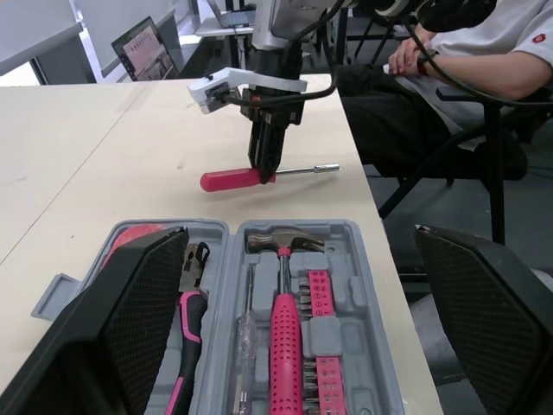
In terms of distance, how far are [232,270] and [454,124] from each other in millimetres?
850

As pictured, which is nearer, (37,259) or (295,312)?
(295,312)

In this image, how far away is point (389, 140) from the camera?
3.122ft

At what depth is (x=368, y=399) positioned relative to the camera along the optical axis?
8.54 inches

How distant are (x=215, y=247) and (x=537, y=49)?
81.1 centimetres

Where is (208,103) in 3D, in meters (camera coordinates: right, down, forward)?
(-0.066, -0.101, 0.329)

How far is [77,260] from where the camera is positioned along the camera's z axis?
13.50 inches

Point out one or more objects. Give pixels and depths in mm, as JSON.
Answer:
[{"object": "person", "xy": [510, 35], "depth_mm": 794}, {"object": "black-framed chair", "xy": [497, 173], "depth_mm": 934}]

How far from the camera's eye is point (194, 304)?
0.266 m

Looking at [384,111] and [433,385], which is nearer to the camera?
[433,385]

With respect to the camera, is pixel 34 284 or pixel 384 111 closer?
pixel 34 284

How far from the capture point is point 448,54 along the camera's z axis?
852 mm

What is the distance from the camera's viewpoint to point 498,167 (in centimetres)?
92.3

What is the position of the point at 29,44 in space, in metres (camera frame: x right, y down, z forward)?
(-0.630, -0.418, 0.864)

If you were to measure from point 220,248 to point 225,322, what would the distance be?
3.29 inches

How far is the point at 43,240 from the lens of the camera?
1.215 feet

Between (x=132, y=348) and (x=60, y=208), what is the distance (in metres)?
0.422

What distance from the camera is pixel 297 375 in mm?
228
